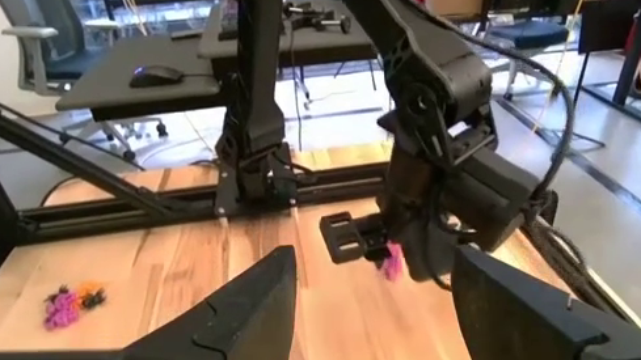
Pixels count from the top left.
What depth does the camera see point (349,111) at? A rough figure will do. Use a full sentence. From the lens, point (349,111) is about 120 in away.
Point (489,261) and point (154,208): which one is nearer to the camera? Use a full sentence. In the depth comparison of point (489,261) and point (154,208), the closer one is point (489,261).
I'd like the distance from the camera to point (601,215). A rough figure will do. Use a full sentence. The z-distance from the camera to point (601,215) is 76 in.
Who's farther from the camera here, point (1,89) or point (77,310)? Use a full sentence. From the camera's viewpoint, the farther of point (1,89) and point (77,310) is point (1,89).
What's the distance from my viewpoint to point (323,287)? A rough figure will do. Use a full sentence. The distance from the camera to point (323,287) comes out to 21 in.
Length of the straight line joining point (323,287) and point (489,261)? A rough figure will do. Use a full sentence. A straight line from point (323,287) to point (489,261) would be 18 in long.
